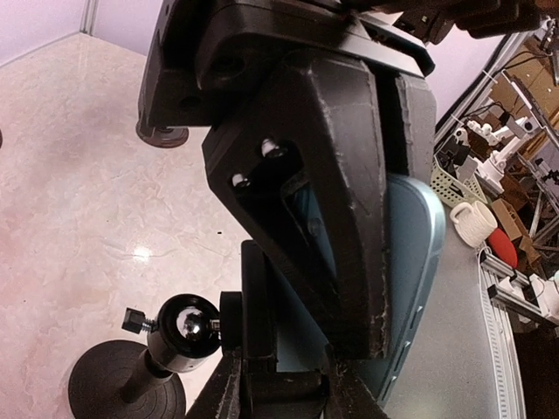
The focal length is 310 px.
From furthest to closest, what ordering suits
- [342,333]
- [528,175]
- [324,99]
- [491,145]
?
1. [528,175]
2. [491,145]
3. [342,333]
4. [324,99]

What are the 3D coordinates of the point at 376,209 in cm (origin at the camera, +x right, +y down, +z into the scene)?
(2.2, 0.0, 6.9)

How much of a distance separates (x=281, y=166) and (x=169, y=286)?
28.9cm

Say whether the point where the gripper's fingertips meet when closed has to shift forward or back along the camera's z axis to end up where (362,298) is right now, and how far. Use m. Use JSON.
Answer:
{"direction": "back", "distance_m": 0.021}

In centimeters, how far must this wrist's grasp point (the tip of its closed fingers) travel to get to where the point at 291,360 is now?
2.4

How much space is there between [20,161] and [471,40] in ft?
2.99

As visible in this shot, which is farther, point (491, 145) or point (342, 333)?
point (491, 145)

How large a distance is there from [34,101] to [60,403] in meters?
0.49

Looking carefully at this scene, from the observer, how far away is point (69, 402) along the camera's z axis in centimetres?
19.5

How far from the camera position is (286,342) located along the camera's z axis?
0.12 meters

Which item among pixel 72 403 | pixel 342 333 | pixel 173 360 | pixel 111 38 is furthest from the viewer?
pixel 111 38

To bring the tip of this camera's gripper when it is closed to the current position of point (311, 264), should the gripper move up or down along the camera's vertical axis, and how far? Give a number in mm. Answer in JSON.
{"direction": "up", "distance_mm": 35}

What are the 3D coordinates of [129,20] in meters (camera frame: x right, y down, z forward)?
(-0.407, -0.512, 0.655)

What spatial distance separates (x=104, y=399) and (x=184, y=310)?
0.622ft

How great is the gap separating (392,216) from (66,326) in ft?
1.05

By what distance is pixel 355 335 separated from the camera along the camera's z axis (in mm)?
79

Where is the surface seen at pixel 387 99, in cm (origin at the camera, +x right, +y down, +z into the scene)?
(3.0, -3.1, 7.9)

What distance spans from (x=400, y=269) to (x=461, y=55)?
2.480ft

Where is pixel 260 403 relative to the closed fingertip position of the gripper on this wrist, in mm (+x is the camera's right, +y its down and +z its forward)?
(-7, 3, -20)

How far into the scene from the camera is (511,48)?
1.697 feet

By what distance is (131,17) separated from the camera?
2.128 ft

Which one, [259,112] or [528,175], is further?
[528,175]

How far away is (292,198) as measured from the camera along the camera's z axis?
10.0 cm

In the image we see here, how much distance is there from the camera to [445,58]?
0.60 metres

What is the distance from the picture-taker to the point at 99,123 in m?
0.44

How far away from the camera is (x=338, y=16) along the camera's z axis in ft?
0.23

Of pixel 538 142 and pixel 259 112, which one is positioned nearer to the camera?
pixel 259 112
